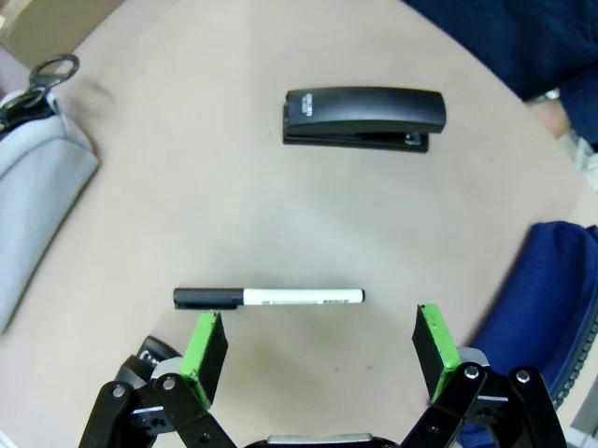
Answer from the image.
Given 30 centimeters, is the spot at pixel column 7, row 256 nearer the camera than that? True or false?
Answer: true
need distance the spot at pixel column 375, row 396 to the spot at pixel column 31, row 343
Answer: 29.6 centimeters
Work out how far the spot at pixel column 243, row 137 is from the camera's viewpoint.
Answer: 25.8 centimeters
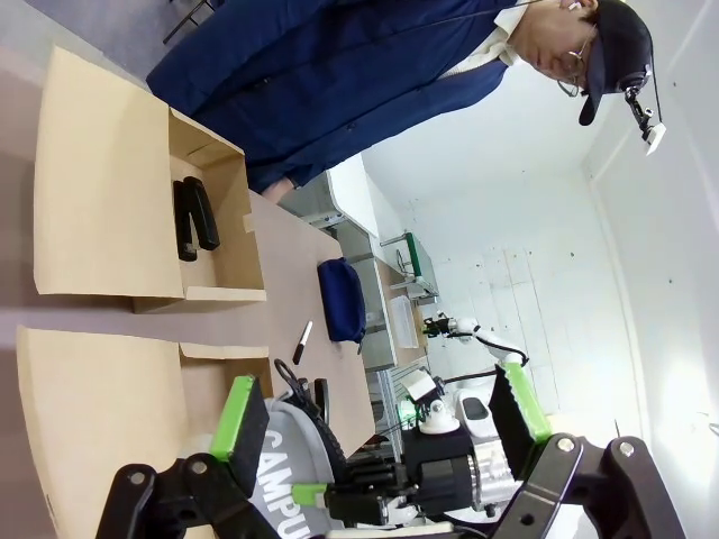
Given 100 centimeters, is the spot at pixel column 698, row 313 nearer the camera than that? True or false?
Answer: false
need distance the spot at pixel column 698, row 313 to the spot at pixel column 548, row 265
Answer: 166.3 centimeters
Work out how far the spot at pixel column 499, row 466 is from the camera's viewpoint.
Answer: 33.7 centimeters
